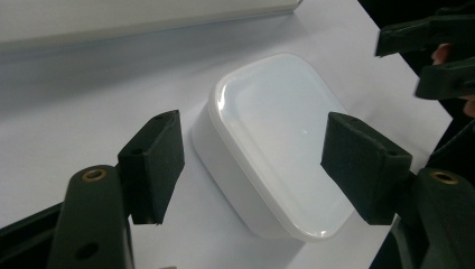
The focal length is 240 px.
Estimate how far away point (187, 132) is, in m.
0.202
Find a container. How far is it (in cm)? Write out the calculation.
Position in the image: (258, 131)
Opposite edges: (231, 73), (337, 231)
Size in pixels = √((337 − 231)² + (231 − 73)²) = 190 px
Actual size ≈ 12.0 cm
Distance = focal length × actual size / size in pixels = 240 × 12.0 / 190 = 15.2 cm
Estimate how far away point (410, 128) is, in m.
0.380
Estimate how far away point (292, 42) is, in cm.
32.7
